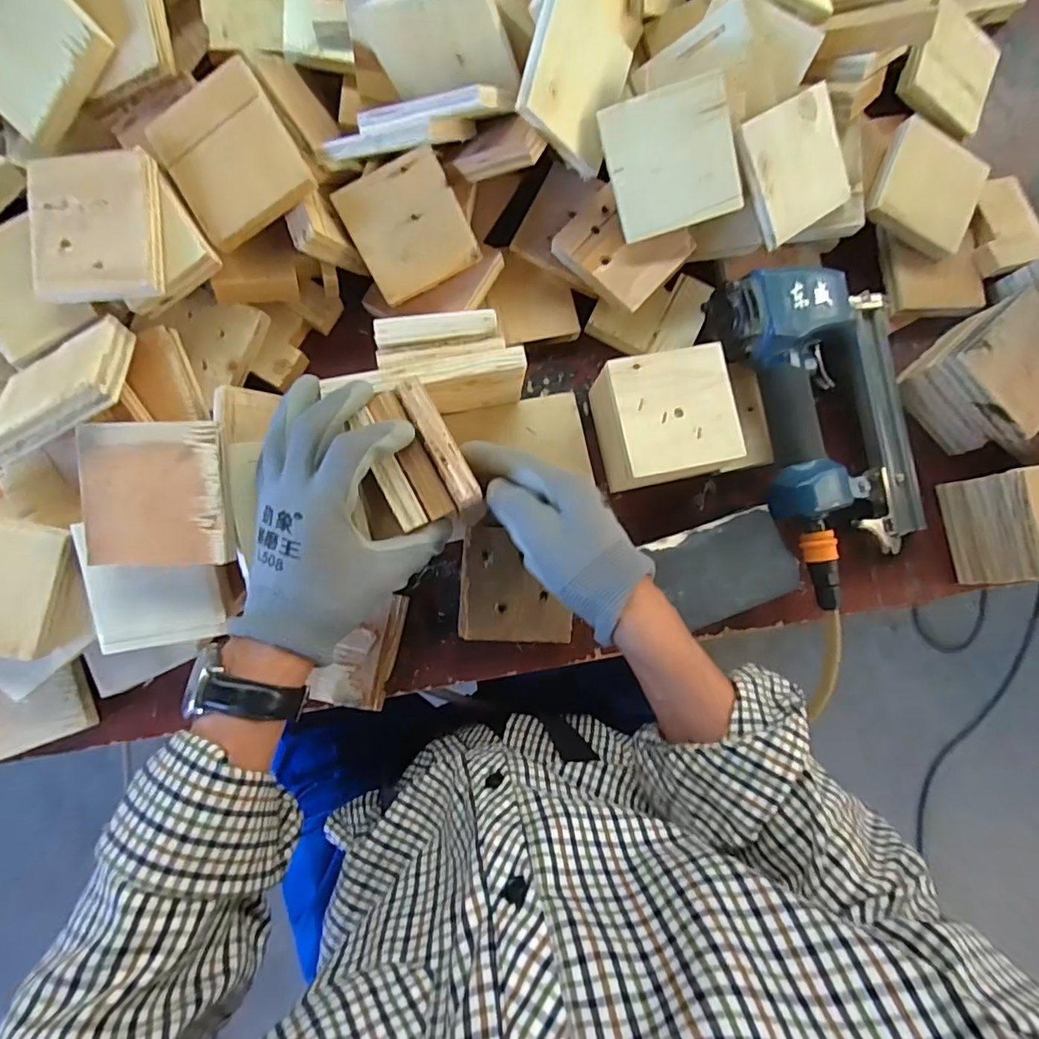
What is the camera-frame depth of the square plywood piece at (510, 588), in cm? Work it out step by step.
Edges: (485, 520), (485, 642)
True span across the view: about 9.7 cm
Span in the image = 642 - 520 = 122 px
Focal length: about 540 px
Depth = focal length * true span / span in the image = 540 * 9.7 / 122 = 42.9 cm
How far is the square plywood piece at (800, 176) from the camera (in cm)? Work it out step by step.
Edges: (823, 82), (768, 250)
True span across the view: about 13.7 cm
Span in the image = sqrt((823 - 768)^2 + (250 - 82)^2) = 177 px
Depth = focal length * true span / span in the image = 540 * 13.7 / 177 = 41.8 cm
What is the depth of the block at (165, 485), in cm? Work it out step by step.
Edges: (79, 494), (223, 494)
True span across the view: about 9.2 cm
Span in the image = 223 - 79 = 144 px
Depth = focal length * true span / span in the image = 540 * 9.2 / 144 = 34.5 cm
